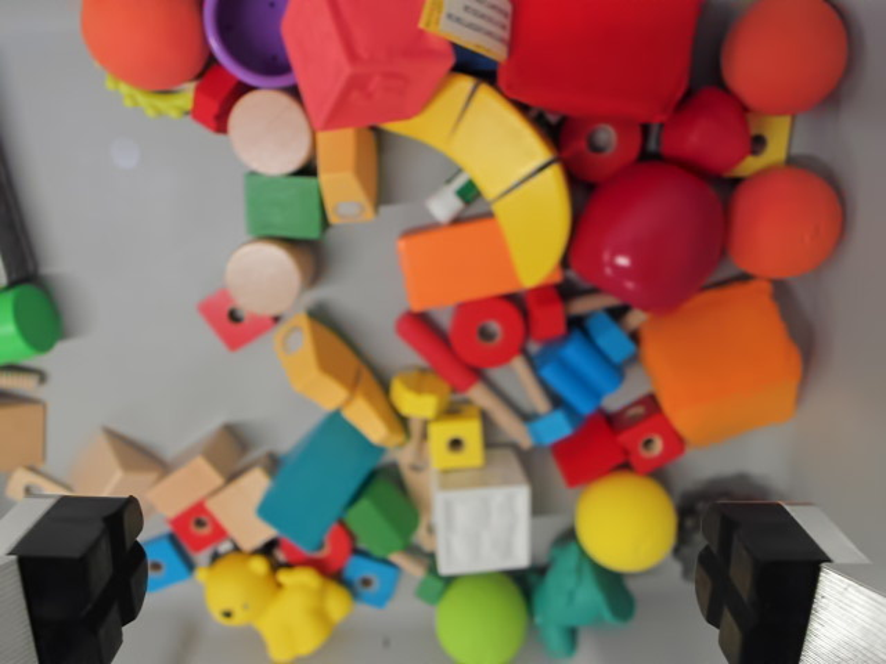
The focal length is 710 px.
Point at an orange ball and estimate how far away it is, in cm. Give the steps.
Position in the image: (785, 222)
Edges: (783, 277), (788, 165)
Size in the image = sqrt((788 - 783)^2 + (277 - 165)^2) = 112 px
True size: about 6.0 cm
Distance = focal length * true size / size in the image = 710 * 6.0 / 112 = 38.0 cm
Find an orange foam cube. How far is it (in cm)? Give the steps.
Position in the image: (720, 363)
Edges: (656, 394), (790, 336)
Size in the image = sqrt((790 - 656)^2 + (394 - 336)^2) = 146 px
True size: about 8.1 cm
Distance = focal length * true size / size in the image = 710 * 8.1 / 146 = 39.4 cm
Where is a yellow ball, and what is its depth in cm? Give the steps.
Position in the image: (626, 522)
Edges: (575, 521), (677, 521)
Size in the image = 677 - 575 = 102 px
True size: about 6.1 cm
Distance = focal length * true size / size in the image = 710 * 6.1 / 102 = 42.5 cm
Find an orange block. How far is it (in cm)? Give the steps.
Position in the image: (457, 263)
Edges: (451, 225), (467, 301)
Size in the image = sqrt((467 - 451)^2 + (301 - 225)^2) = 78 px
True size: about 4.5 cm
Distance = focal length * true size / size in the image = 710 * 4.5 / 78 = 41.0 cm
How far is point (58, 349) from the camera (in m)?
0.444
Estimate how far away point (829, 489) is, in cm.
42.4
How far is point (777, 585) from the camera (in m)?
0.094
